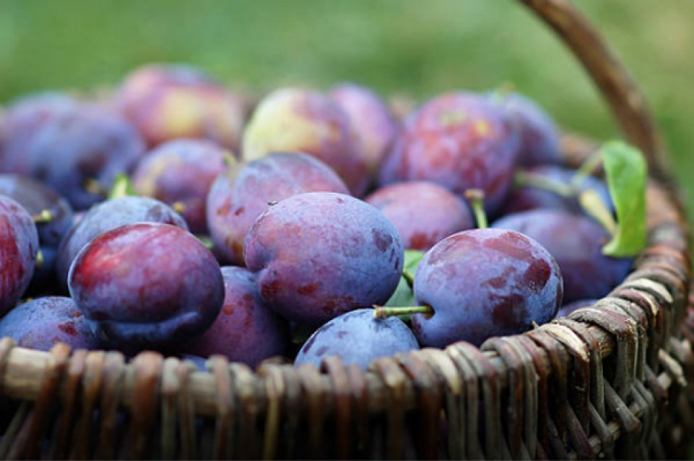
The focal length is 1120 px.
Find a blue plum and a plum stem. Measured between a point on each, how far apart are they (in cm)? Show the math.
Blue plum: pixel (323, 256), depth ≈ 30.4 cm
Plum stem: pixel (400, 311), depth ≈ 29.8 cm
Offset across the image ≈ 2.5 cm
Depth offset = 30.4 − 29.8 = 0.6 cm
Distance = √(offset across the image² + depth offset²) = √(2.5² + 0.6²) = 2.6 cm
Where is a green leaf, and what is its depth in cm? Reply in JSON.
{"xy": [625, 197], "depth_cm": 38.9}
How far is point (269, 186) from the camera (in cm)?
34.8
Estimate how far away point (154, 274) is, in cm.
28.9
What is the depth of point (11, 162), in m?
0.43
